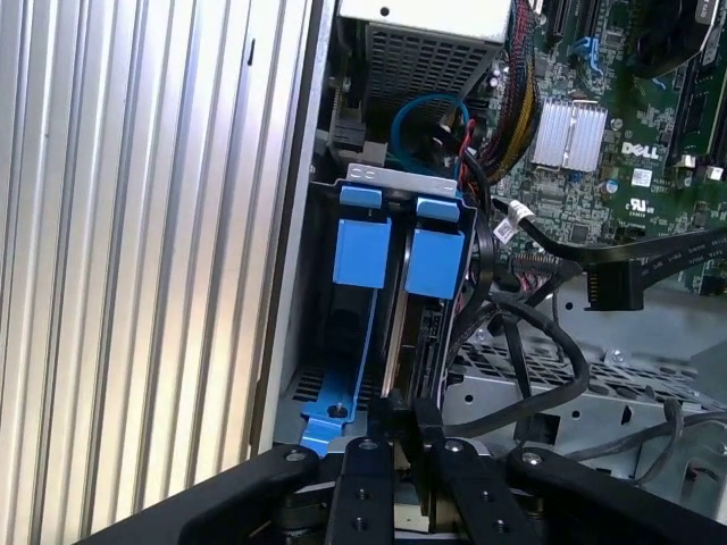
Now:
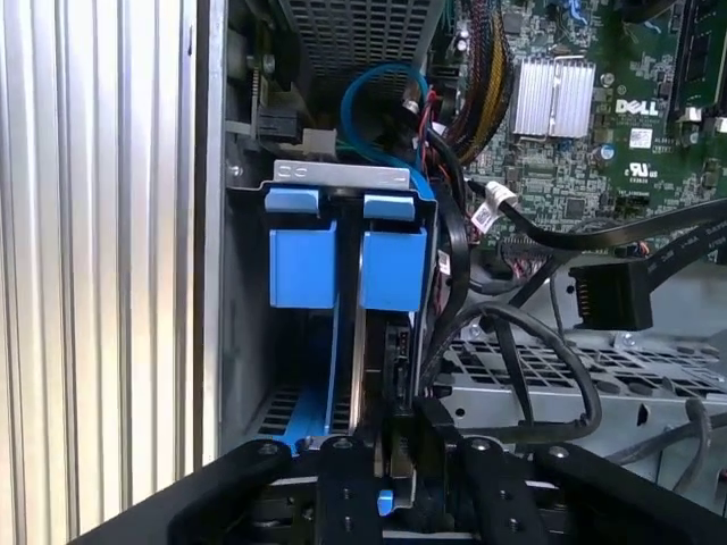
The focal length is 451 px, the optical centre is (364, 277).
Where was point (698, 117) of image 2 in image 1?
[692, 164]
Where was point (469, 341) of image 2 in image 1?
[475, 344]
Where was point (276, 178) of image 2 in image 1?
[348, 178]
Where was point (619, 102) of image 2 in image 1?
[625, 145]
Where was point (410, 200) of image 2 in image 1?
[455, 205]
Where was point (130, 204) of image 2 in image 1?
[180, 192]
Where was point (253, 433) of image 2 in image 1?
[289, 399]
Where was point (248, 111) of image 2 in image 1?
[327, 122]
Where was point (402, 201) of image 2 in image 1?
[450, 205]
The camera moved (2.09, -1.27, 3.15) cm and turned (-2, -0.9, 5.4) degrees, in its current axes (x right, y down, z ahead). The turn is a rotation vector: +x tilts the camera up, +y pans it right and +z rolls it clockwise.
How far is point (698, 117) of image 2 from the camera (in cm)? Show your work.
Same point in image 1: (692, 164)
Lens distortion: small
Corrected for the turn = (692, 164) rotated by (2, 0.9, -5.4) degrees = (693, 114)
Parallax in x = 693 - 698 = -5 px, too small to triangulate
Depth by eye ~ 25.3 cm
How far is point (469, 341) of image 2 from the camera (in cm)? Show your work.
Same point in image 1: (475, 344)
Lens distortion: small
Corrected for the turn = (475, 344) rotated by (2, 0.9, -5.4) degrees = (487, 317)
Parallax in y = 317 - 341 = -24 px
Pixels from centre = 317 - 277 = 40 px
Depth = (focal length * move down - pixels from centre * move ahead) / parallax = (451 * (-1.27) - 40 * 3.15) / (-24) = (-572.77 - 126) / (-24) = -698.77 / (-24) = 29.1 cm
